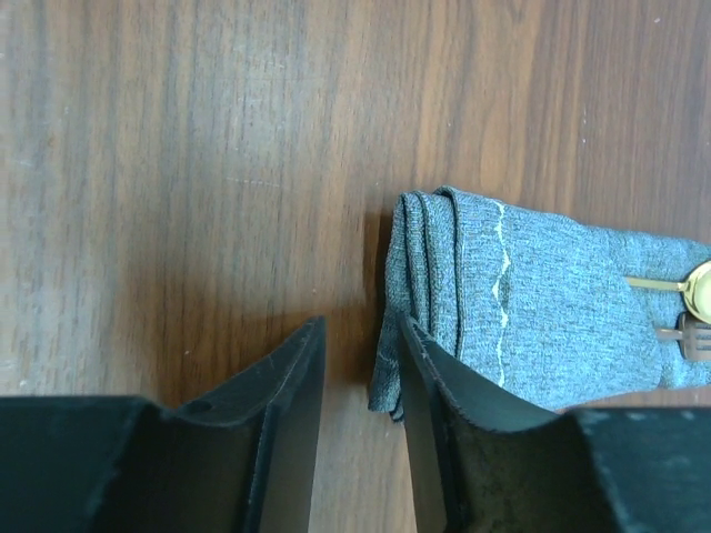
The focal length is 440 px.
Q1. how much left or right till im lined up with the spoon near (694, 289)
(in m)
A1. 0.177 m to the right.

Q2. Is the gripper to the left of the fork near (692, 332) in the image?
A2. Yes.

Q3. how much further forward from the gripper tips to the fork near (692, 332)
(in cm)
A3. 4.2 cm.

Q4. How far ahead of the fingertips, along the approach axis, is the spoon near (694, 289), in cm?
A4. 5.9 cm.

